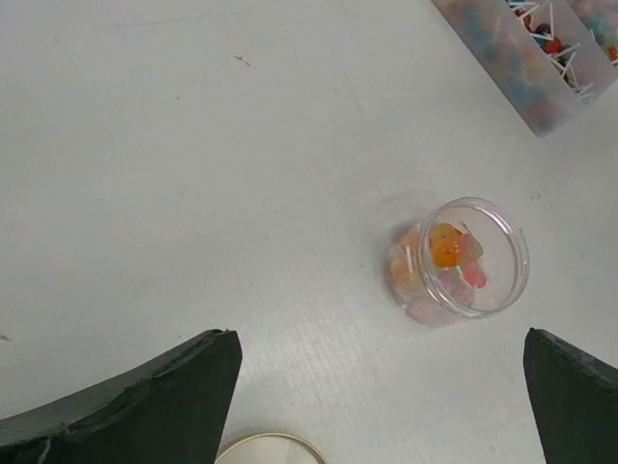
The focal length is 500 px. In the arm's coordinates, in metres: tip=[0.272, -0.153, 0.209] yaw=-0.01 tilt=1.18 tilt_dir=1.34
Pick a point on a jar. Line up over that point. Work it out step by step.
Jar: pixel (459, 252)
Spot straight below the gripper: (246, 376)
Offset right in the image ≈ 0.139 m
Offset up in the image ≈ 0.090 m
Image right, in the arm's axes = (cos(yaw), sin(yaw)) = (cos(-0.01), sin(-0.01)) = (1.000, -0.010)
Image up, in the arm's axes = (-sin(yaw), cos(yaw)) = (0.010, 1.000)
Move = offset right × image right + offset up × image up = 0.139 × (1.000, -0.010) + 0.090 × (0.010, 1.000) = (0.140, 0.089) m
Target = tip + move = (0.272, -0.153) + (0.140, 0.089) = (0.412, -0.064) m
Distance to move = √(0.140² + 0.089²) = 0.166 m
Lined up before the move (within 0.02 m)? 0.166 ≥ 0.02, so no
